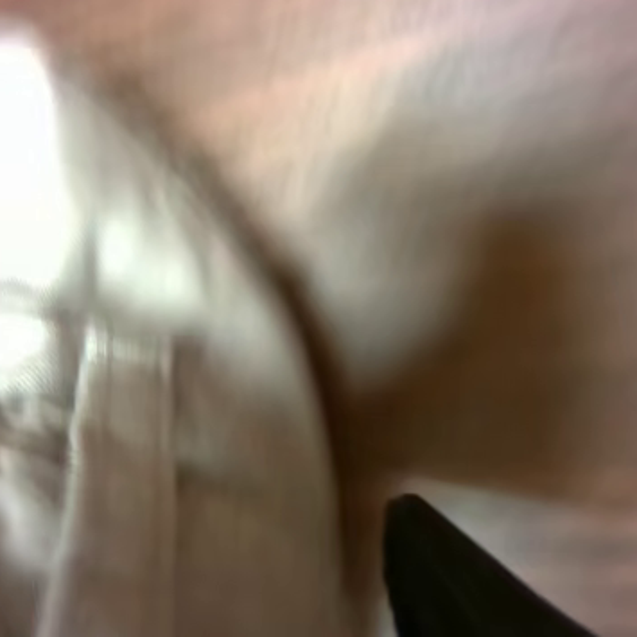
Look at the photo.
Question: Distance of the beige garment near (x=130, y=521) from the gripper fingertips in cm? Tell me briefly.
Answer: The gap between the jaw tips and the beige garment near (x=130, y=521) is about 2.3 cm.

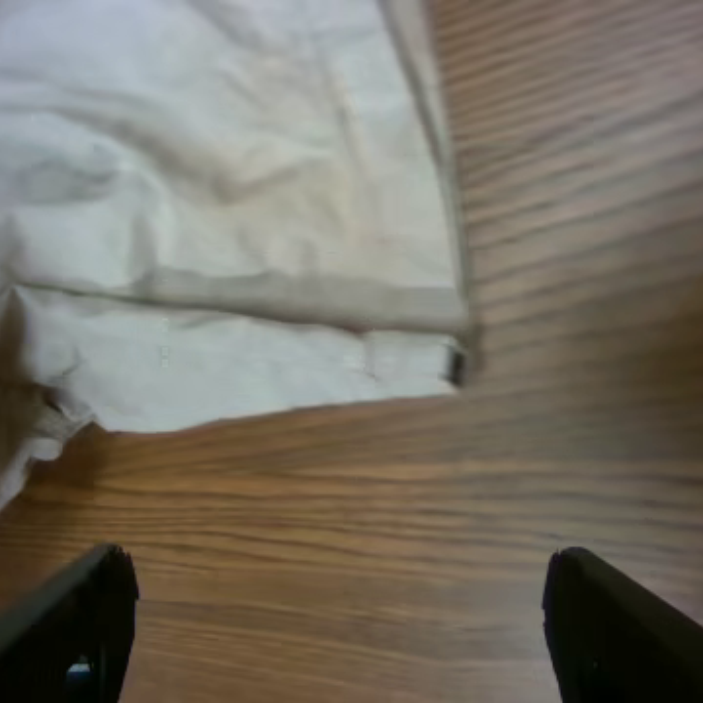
Question: Distance of the beige cloth near (x=137, y=204) from the gripper fingertips in cm? Tell me briefly.
Answer: The gap between the jaw tips and the beige cloth near (x=137, y=204) is about 24.0 cm.

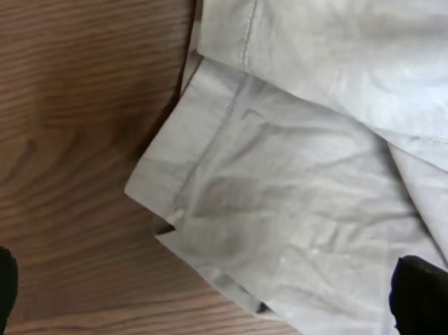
Question: Distance of the beige cloth near (x=373, y=140) from the gripper fingertips in cm? Tell me briefly.
Answer: The gap between the jaw tips and the beige cloth near (x=373, y=140) is about 18.3 cm.

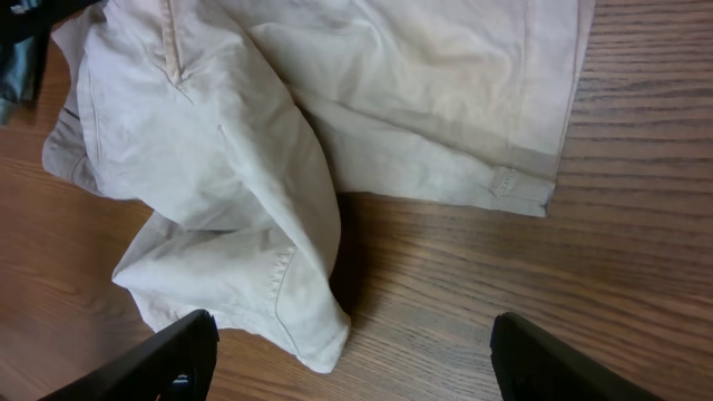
Question: Distance of the beige cloth near (x=429, y=81) from the gripper fingertips in cm? Tell me briefly.
Answer: The gap between the jaw tips and the beige cloth near (x=429, y=81) is about 20.4 cm.

